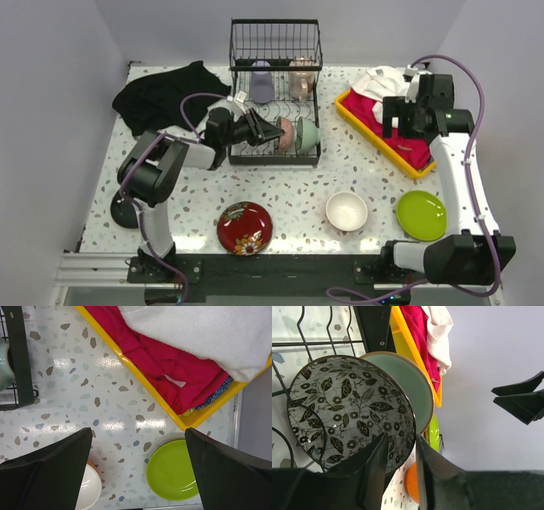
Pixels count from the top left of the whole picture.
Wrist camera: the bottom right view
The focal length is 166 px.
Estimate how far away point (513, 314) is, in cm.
55.5
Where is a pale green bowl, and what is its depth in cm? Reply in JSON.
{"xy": [414, 386], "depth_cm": 19.1}
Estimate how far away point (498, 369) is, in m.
0.628
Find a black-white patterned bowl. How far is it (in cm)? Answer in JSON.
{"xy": [348, 412], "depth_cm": 18.5}
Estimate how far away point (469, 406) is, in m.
0.712
